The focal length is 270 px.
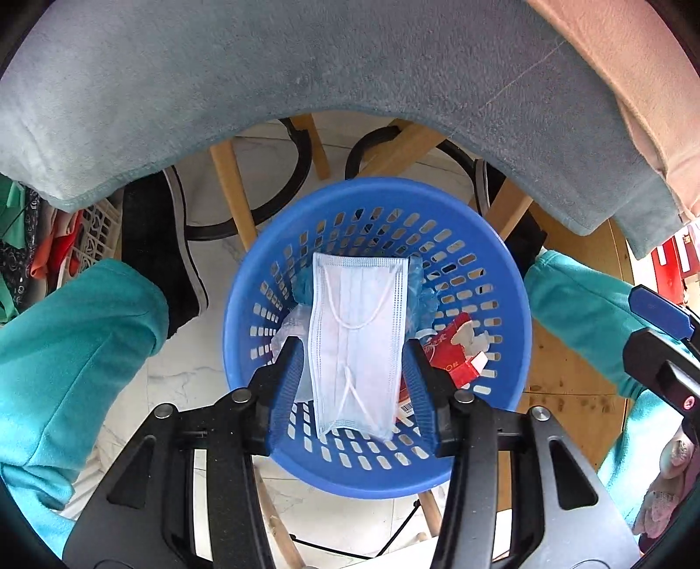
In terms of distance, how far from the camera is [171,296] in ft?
0.977

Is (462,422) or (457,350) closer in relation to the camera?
(462,422)

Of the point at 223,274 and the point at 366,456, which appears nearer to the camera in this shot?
the point at 366,456

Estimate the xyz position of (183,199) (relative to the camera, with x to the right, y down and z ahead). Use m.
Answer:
(-0.228, -0.107, 0.310)

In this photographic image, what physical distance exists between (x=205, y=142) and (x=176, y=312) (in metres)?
0.269

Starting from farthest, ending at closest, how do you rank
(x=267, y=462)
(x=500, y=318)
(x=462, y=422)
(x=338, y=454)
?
1. (x=267, y=462)
2. (x=500, y=318)
3. (x=338, y=454)
4. (x=462, y=422)

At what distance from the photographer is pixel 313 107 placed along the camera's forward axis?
0.446 feet

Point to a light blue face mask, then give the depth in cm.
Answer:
(357, 333), 23.9 cm

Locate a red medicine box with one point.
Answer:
(455, 355)

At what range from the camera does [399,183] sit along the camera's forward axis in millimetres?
198

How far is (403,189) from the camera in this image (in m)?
0.200

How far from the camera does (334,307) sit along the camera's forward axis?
0.235 metres

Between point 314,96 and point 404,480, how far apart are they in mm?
269

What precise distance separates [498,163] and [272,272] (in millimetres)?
192

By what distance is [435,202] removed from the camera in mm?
208

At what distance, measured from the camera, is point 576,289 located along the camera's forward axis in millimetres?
287

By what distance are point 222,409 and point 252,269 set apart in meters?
0.110

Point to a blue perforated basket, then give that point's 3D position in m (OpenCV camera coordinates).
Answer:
(508, 307), at (0.149, 0.028, 0.221)

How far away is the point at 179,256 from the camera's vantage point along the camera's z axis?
0.313 m

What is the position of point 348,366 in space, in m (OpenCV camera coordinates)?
(-0.001, 0.081, 0.236)
